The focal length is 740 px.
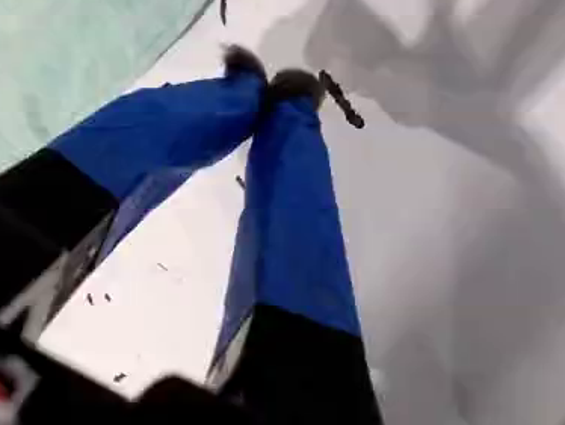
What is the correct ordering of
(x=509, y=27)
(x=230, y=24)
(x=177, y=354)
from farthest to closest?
(x=177, y=354) → (x=230, y=24) → (x=509, y=27)

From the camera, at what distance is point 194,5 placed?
180 millimetres

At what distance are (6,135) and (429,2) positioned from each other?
6.01 inches

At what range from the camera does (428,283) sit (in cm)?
16.7

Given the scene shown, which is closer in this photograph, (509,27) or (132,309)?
(509,27)

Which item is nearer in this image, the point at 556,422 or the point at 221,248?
the point at 556,422

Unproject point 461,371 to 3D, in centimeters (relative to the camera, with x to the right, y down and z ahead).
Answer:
(3.9, 3.5, 16.8)

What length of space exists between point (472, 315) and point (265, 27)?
0.262 feet

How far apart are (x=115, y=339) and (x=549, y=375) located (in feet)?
0.46

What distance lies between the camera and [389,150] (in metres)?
0.16

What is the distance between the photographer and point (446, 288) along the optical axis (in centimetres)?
16.4

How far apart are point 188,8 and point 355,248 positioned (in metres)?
0.07

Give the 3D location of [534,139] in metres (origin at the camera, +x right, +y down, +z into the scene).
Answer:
(0.048, -0.014, 0.143)

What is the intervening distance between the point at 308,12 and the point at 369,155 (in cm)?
3.5

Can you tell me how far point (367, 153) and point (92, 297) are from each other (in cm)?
12.2

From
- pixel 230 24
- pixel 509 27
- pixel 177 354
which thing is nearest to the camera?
pixel 509 27

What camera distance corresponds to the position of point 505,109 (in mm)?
144

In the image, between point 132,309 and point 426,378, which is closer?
point 426,378

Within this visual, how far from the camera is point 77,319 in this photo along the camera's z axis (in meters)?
0.26

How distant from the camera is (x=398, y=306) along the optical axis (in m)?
0.17

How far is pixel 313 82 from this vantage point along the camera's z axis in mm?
167

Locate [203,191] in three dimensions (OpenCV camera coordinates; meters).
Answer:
(-0.022, -0.006, 0.201)

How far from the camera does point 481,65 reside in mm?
145
